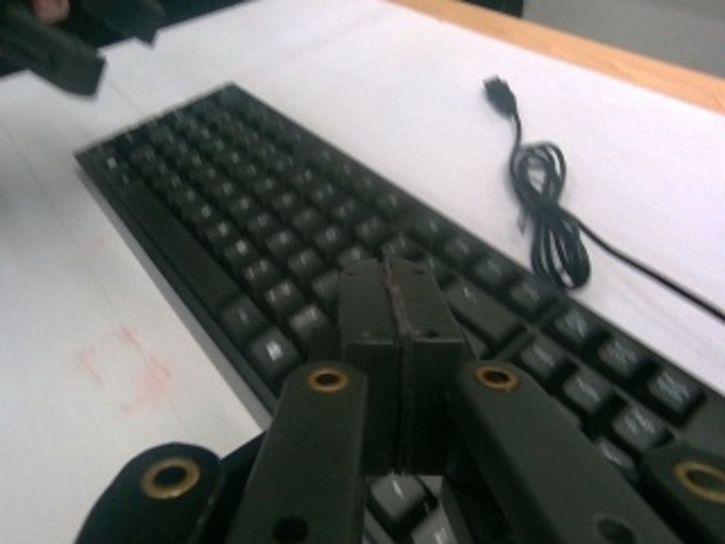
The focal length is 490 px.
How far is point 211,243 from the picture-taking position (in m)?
0.244

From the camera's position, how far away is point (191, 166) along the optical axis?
0.291 m

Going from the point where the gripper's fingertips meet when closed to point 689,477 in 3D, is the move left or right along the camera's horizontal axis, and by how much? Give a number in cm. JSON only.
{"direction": "right", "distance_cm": 3.5}

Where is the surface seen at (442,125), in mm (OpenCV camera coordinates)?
(56, -103, 348)

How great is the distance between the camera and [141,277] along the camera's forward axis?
25.6 cm

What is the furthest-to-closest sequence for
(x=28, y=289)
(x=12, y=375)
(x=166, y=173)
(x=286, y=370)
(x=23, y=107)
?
1. (x=23, y=107)
2. (x=166, y=173)
3. (x=28, y=289)
4. (x=12, y=375)
5. (x=286, y=370)

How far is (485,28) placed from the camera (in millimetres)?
474

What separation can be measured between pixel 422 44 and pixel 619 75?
16.4cm

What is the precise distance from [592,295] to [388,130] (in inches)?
7.04

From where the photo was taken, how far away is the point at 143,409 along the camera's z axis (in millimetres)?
202

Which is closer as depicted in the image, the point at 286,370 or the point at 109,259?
the point at 286,370

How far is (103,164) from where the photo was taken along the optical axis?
299 millimetres

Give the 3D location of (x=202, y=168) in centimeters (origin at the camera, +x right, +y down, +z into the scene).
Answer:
(-9.5, -6.2, 28.8)

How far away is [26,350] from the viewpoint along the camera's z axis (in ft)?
0.735

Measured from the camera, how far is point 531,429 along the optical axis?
0.063 metres

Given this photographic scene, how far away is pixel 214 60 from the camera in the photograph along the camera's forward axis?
1.439 ft

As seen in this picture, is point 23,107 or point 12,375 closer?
point 12,375

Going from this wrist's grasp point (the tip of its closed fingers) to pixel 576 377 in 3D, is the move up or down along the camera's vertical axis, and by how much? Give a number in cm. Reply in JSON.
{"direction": "down", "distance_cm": 3.0}

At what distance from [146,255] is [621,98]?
0.344 meters

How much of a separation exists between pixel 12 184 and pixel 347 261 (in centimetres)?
25.3

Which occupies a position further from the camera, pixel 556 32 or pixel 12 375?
pixel 556 32

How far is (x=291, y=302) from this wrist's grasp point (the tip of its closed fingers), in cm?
10.7

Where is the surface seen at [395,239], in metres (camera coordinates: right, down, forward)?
(0.015, -0.016, 0.238)

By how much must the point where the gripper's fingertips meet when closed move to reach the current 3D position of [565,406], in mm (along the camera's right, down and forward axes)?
(69, 39, 65)

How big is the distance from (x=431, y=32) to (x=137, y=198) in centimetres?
32.3

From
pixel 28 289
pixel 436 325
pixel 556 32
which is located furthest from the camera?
pixel 556 32

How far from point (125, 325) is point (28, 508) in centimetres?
8.6
